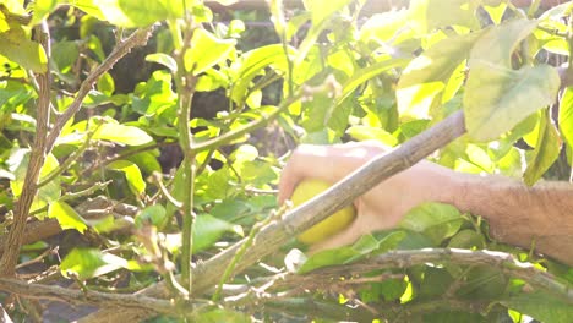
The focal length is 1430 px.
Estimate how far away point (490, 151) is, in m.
1.48
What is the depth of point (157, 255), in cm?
101.4
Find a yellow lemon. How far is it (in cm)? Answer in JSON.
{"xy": [328, 222], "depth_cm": 137.1}
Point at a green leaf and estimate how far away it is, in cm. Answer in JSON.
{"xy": [353, 251], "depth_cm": 118.0}
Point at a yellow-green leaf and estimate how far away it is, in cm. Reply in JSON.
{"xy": [506, 97], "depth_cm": 113.3}
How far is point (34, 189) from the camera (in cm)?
137.0
